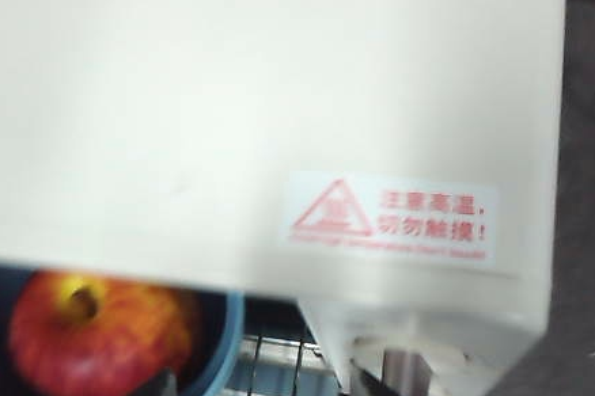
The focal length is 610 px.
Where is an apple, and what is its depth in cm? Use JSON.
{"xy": [91, 337], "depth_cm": 23.6}
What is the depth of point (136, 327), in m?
0.236
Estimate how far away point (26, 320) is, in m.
0.246
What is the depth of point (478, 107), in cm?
16.2
